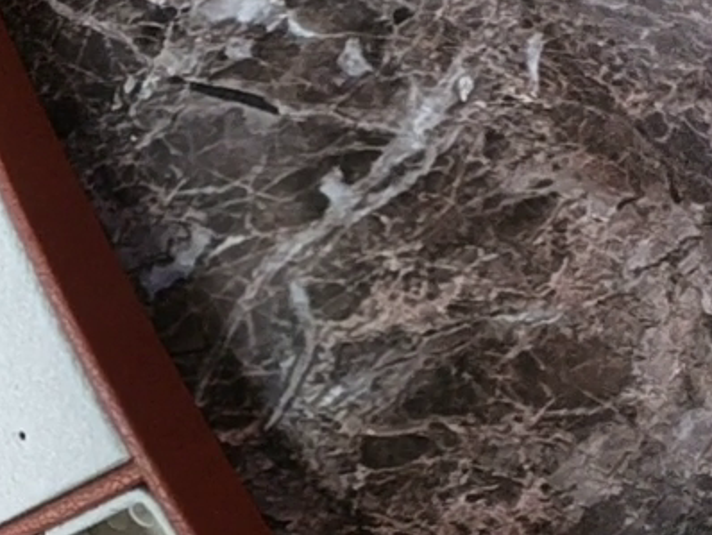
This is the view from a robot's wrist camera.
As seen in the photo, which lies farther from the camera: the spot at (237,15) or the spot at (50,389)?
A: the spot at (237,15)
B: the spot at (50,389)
A
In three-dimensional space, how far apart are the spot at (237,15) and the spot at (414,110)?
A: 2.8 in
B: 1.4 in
B
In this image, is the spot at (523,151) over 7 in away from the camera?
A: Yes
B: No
B
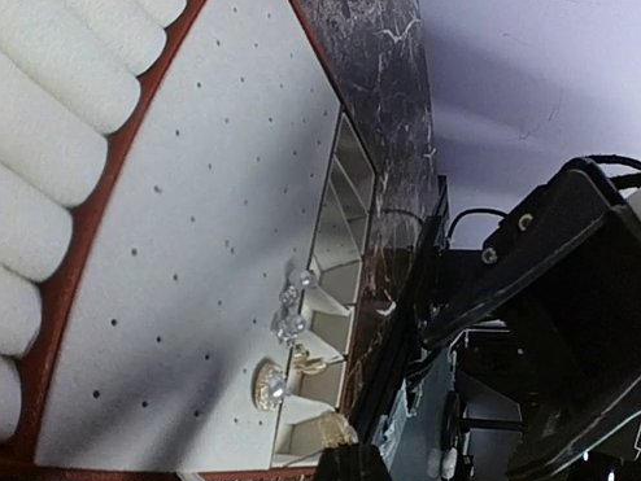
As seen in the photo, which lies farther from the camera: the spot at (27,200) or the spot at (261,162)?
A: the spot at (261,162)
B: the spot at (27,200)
A
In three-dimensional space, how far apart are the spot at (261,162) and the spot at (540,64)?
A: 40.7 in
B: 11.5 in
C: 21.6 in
C
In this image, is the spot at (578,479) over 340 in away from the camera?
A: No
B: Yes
A
